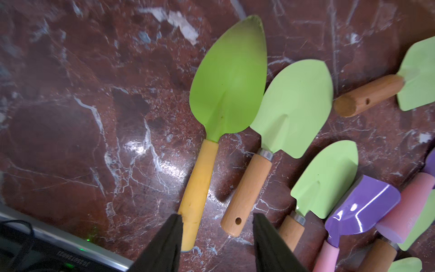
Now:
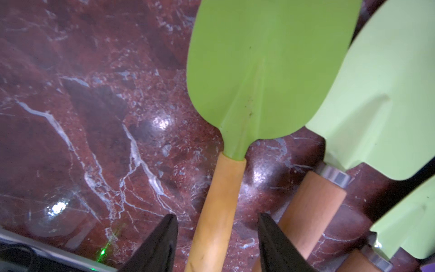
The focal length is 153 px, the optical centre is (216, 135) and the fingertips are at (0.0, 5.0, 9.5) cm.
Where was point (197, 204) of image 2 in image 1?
[184, 179]
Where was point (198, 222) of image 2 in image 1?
[188, 182]
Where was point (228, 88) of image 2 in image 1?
[210, 102]
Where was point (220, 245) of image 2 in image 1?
[201, 195]
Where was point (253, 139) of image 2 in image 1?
[223, 132]
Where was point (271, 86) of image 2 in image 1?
[233, 103]
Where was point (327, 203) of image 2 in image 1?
[262, 168]
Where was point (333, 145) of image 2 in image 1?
[265, 138]
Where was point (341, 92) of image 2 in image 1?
[266, 111]
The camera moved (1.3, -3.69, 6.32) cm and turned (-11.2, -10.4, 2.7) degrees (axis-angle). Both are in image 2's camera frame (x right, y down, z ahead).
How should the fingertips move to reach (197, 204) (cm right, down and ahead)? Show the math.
Same point in image 1: (184, 179)
Lens distortion: small
Without the rotation = (184, 179) rotated by (11.2, 10.4, -2.7) degrees = (214, 148)
Shift in y = 148 - 204 = -56 px
Pixels from centre = 148 - 135 = 13 px
Depth = (focal length * move down - pixels from centre * move ahead) / shift = (153 * (-3.69) - 13 * 6.32) / (-56) = (-564.57 - 82.16) / (-56) = -646.73 / (-56) = 11.5 cm
Right of the camera ~ -1.4 cm
Down from the camera ~ 4.9 cm
Offset = (right, down, depth) - fingertips = (-1.4, 4.9, 11.5) - (0.0, 5.0, 9.5) = (-1.4, -0.1, 2.0) cm
Would closing now pinch that exact spot? no
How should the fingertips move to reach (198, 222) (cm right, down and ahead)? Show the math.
Same point in image 1: (188, 182)
Lens distortion: small
Without the rotation = (188, 182) rotated by (11.2, 10.4, -2.7) degrees = (218, 151)
Shift in y = 151 - 222 = -71 px
Pixels from centre = 151 - 135 = 16 px
Depth = (focal length * move down - pixels from centre * move ahead) / shift = (153 * (-3.69) - 16 * 6.32) / (-71) = (-564.57 - 101.12) / (-71) = -665.69 / (-71) = 9.4 cm
Right of the camera ~ -1.1 cm
Down from the camera ~ 5.1 cm
Offset = (right, down, depth) - fingertips = (-1.1, 5.1, 9.4) - (0.0, 5.0, 9.5) = (-1.1, 0.1, -0.1) cm
Would closing now pinch that exact spot? yes
